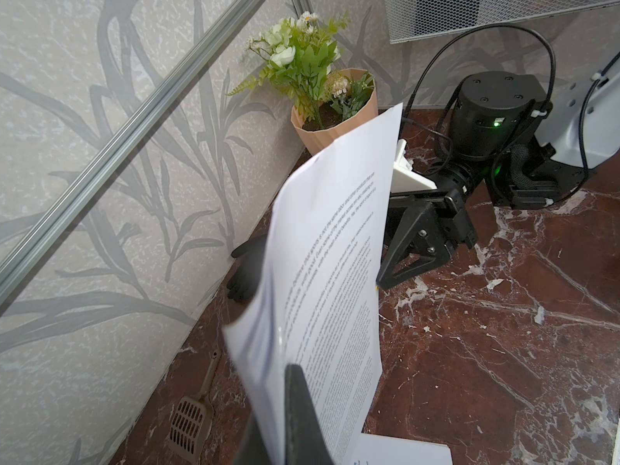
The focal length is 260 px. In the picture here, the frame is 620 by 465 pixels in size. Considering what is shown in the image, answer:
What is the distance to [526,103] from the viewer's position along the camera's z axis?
0.817ft

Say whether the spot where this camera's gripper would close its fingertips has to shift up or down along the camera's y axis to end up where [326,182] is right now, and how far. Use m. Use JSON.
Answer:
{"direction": "up", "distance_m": 0.068}

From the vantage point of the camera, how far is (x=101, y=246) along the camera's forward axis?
470mm

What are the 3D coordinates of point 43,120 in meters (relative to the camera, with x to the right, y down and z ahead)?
(-0.415, -0.163, 0.364)

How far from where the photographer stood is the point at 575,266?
0.451 m

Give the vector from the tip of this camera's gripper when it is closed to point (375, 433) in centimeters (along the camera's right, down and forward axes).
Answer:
(11.2, 24.9, 33.4)

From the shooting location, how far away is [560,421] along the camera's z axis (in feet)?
1.225

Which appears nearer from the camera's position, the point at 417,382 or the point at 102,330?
the point at 417,382

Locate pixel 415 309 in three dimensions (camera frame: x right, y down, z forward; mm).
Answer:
(190, 131, 499)

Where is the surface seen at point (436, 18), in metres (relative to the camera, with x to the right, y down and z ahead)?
(0.241, -0.386, 0.526)

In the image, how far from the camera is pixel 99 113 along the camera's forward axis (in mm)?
418

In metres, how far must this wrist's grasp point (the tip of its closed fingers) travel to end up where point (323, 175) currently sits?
0.072

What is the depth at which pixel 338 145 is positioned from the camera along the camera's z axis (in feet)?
0.358

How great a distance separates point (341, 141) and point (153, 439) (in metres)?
0.734

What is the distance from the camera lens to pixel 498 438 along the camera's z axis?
38.4 cm

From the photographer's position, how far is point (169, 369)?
2.034 ft

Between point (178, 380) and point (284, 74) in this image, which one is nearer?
point (284, 74)

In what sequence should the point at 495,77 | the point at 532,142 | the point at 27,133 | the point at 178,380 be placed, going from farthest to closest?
the point at 178,380, the point at 27,133, the point at 532,142, the point at 495,77

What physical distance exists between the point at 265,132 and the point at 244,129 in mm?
77

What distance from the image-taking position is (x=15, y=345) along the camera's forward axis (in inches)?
15.63

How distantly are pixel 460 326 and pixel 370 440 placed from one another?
0.226m

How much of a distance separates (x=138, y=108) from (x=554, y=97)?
604 millimetres

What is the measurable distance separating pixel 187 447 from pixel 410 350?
469 millimetres

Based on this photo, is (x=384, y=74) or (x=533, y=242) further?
(x=384, y=74)

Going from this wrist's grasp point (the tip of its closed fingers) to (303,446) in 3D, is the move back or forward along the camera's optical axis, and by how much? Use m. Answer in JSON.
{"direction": "back", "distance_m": 0.034}

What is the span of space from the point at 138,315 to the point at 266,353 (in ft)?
2.085

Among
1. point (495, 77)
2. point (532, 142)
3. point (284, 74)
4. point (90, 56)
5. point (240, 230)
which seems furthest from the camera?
point (240, 230)
